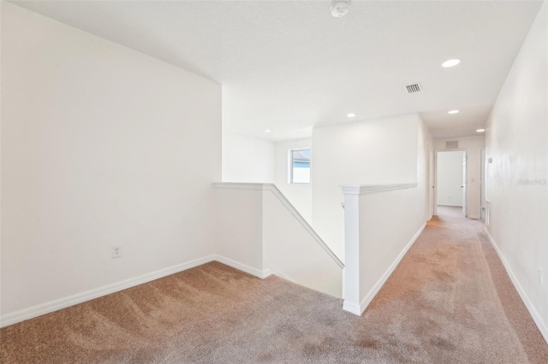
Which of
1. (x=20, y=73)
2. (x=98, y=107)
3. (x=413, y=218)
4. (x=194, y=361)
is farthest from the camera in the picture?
(x=413, y=218)

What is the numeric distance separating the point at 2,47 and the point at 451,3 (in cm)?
315

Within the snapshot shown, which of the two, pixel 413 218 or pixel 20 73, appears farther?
pixel 413 218

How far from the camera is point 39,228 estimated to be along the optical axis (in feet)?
5.99

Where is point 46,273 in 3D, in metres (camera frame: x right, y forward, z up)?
(-1.76, 1.85, -0.70)

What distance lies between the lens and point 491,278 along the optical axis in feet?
8.20

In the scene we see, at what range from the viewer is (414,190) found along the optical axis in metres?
4.14

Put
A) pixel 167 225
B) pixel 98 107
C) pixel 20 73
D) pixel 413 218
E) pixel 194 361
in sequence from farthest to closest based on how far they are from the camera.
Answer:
pixel 413 218 → pixel 167 225 → pixel 98 107 → pixel 20 73 → pixel 194 361

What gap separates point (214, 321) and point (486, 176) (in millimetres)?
5397

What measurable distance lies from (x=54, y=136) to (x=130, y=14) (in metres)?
1.12

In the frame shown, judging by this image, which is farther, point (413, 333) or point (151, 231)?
point (151, 231)

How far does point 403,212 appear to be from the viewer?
10.9ft

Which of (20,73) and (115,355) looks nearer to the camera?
(115,355)

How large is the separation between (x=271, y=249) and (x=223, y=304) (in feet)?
2.58

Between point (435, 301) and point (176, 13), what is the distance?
3.12m

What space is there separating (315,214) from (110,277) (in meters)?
4.22

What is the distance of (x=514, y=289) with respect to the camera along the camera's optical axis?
222 cm

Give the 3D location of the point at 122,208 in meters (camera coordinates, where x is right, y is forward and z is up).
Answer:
(-1.42, 2.24, -0.24)

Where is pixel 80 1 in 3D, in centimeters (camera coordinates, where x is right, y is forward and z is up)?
(-137, 170, 129)

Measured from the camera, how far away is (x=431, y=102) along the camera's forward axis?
3.69 m

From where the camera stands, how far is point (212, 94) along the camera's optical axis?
3033 millimetres

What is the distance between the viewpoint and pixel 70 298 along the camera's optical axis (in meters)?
1.95

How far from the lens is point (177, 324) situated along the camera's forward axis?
5.63 feet
